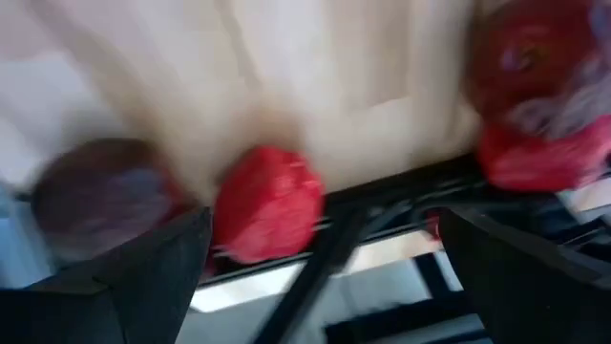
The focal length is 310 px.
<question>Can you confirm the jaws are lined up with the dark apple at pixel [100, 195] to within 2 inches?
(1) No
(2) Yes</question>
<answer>1</answer>
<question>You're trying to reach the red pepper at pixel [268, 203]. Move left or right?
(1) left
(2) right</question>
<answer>1</answer>
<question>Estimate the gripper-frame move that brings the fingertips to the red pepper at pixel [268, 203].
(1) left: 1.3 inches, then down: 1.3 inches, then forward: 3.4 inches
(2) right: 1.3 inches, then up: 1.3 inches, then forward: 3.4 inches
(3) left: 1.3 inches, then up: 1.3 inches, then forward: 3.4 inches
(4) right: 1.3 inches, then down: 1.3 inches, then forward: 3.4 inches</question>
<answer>1</answer>
